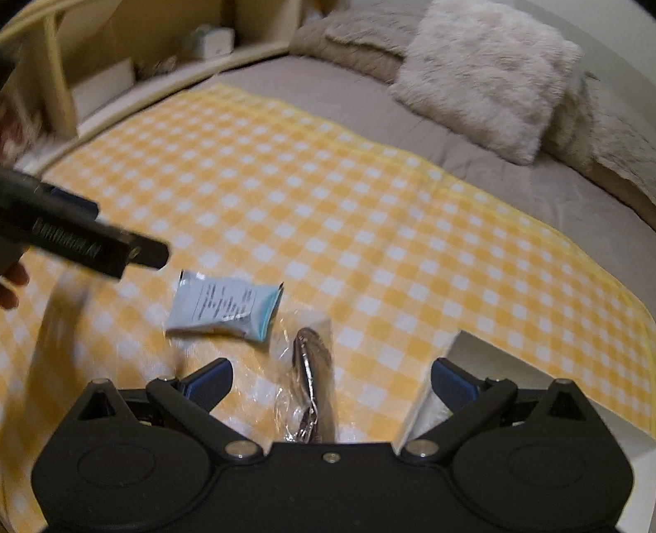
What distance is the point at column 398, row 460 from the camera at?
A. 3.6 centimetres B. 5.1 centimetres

B

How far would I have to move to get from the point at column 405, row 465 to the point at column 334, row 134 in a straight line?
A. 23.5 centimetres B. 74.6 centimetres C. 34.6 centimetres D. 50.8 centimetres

D

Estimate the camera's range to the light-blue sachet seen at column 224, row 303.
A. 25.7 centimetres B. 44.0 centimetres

A

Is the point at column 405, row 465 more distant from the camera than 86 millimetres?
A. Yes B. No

B

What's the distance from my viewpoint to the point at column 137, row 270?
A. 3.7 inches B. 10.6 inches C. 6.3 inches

B

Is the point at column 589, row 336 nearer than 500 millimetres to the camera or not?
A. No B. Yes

B

